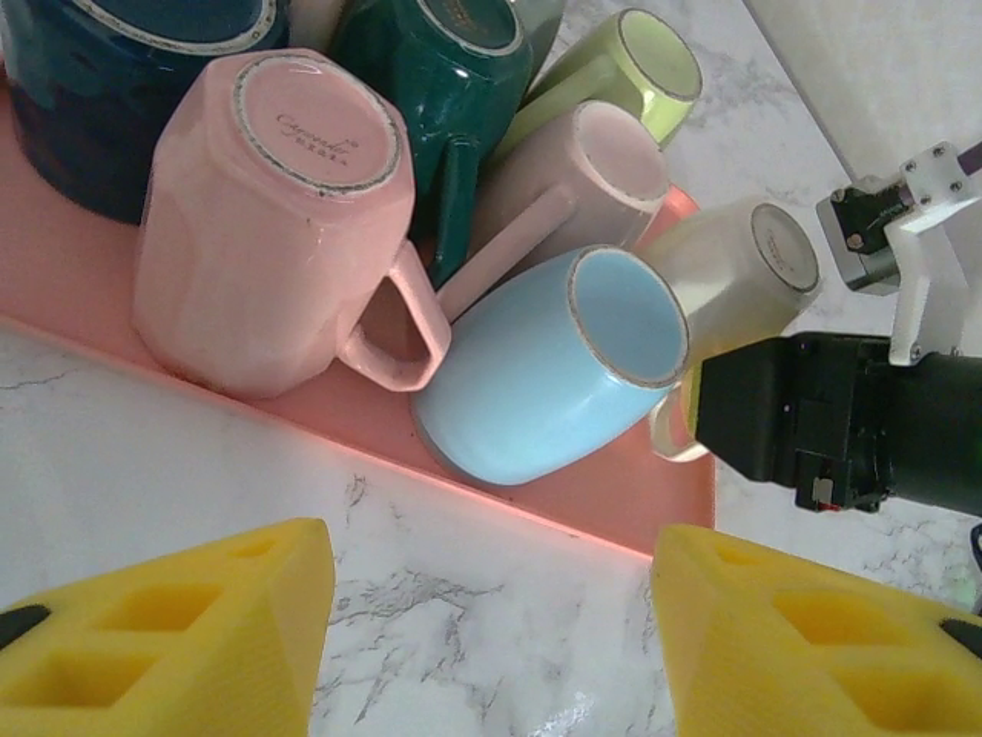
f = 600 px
Operator: Placing a thin print of this photo face up on a lightbox and looking down, which side would the cream mug at (737, 281) appear on: left or right?
Robot: Right
Operator: Would taping a card over the left half of the image leave the cream mug at (737, 281) mostly uncovered?
Robot: Yes
